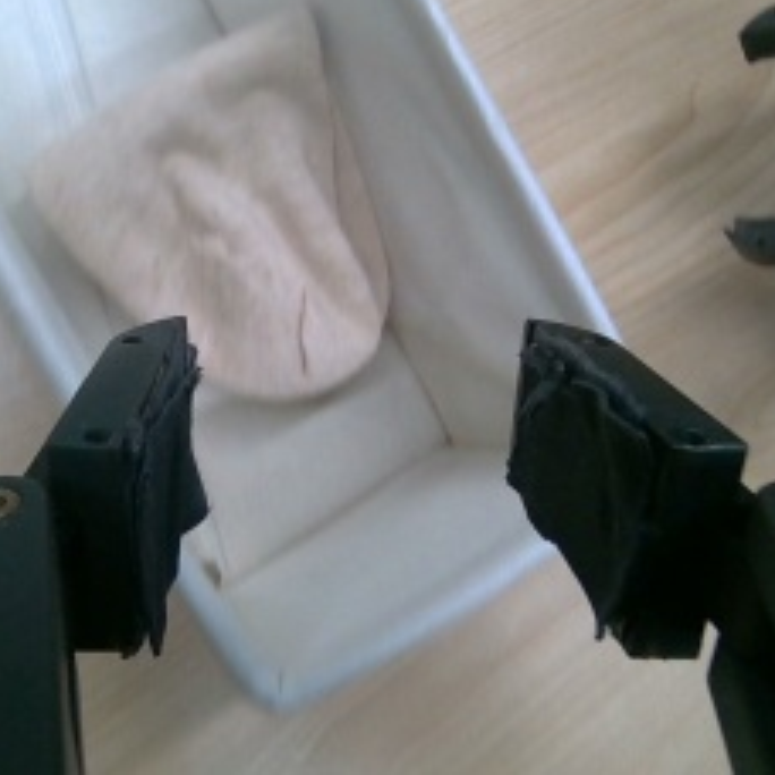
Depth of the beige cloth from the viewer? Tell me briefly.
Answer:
Roughly 19.5 cm.
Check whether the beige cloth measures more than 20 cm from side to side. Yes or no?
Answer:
no
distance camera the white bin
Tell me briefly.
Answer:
Roughly 20.9 cm.
